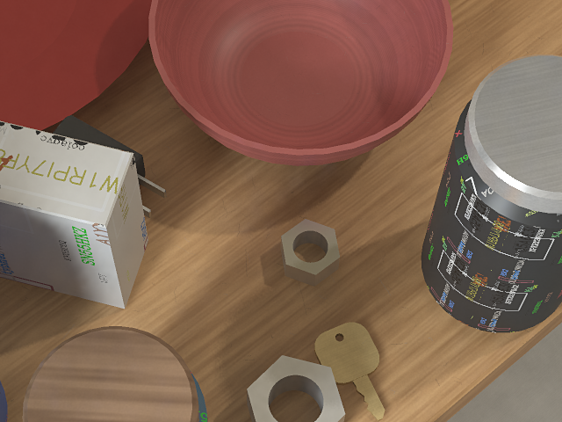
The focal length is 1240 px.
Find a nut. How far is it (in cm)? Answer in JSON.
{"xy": [314, 236], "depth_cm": 59.3}
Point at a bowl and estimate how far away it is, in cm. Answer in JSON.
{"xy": [301, 71], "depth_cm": 64.0}
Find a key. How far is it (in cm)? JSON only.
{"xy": [351, 360], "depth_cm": 57.0}
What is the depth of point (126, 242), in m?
0.551
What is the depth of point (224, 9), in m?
0.644
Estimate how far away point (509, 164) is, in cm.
46.7
